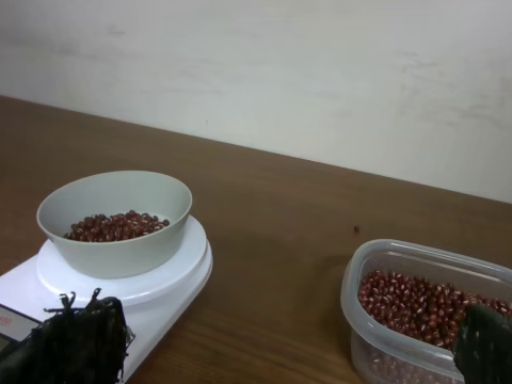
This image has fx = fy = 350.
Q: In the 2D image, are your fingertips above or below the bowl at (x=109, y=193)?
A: below
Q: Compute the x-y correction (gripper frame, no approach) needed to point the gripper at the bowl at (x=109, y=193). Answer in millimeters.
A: 186 left, 72 down
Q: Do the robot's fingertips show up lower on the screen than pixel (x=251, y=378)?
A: no
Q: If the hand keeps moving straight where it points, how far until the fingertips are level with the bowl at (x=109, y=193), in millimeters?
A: 235
